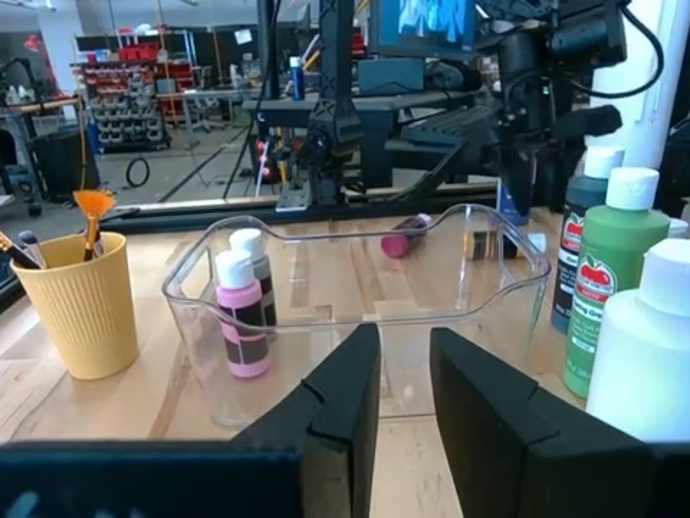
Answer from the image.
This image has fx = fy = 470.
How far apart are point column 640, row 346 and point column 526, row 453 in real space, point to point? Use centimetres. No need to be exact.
The direct distance between point column 640, row 346 and point column 526, row 453 works out to 15 cm.
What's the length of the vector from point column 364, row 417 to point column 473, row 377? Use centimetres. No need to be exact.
Point column 364, row 417 and point column 473, row 377 are 2 cm apart.
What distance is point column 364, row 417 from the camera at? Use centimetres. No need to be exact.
Point column 364, row 417 sits 7 cm from the camera.
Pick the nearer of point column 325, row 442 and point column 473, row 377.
Between point column 325, row 442 and point column 473, row 377, the one that comes first in depth is point column 325, row 442.
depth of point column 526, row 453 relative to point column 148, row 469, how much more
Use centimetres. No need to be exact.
The camera's distance to point column 526, row 453 is greater than its distance to point column 148, row 469 by 2 cm.
